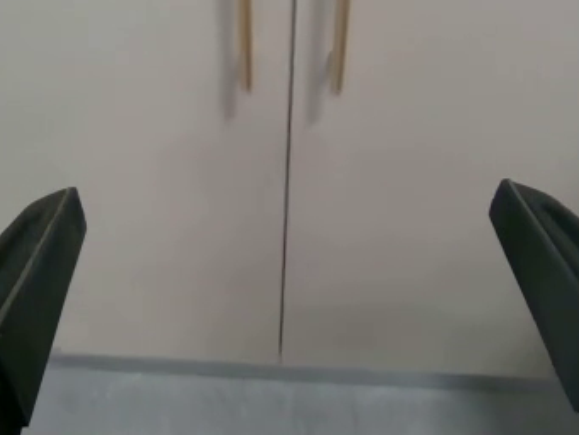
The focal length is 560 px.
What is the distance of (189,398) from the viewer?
87.2 cm

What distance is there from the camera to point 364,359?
0.784m

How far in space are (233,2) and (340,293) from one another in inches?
14.92

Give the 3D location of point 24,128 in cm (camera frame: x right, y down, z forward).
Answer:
(-27.7, -9.3, 55.1)

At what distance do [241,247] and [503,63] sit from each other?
0.337 m

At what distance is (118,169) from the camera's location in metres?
0.583

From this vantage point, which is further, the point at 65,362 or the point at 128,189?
the point at 65,362

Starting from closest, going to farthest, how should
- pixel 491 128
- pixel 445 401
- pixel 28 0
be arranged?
pixel 28 0, pixel 491 128, pixel 445 401

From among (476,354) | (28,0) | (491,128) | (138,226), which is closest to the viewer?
(28,0)

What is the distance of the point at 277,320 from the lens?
0.736 meters

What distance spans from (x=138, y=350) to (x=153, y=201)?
28.3 cm

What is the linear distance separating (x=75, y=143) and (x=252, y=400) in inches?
20.18

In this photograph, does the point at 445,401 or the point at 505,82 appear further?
the point at 445,401

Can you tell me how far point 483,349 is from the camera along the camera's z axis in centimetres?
76.0

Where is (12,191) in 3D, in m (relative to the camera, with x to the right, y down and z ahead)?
(-0.318, -0.030, 0.603)

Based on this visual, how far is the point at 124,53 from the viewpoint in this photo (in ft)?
1.645

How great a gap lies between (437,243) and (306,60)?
0.881ft

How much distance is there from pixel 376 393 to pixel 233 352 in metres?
0.261

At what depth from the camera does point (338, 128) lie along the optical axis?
549 mm

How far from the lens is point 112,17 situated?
48.1 cm

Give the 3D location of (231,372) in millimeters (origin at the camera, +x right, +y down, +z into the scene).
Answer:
(-98, 258, 892)

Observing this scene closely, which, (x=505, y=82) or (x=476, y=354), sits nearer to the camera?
(x=505, y=82)

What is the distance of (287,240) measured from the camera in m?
0.645
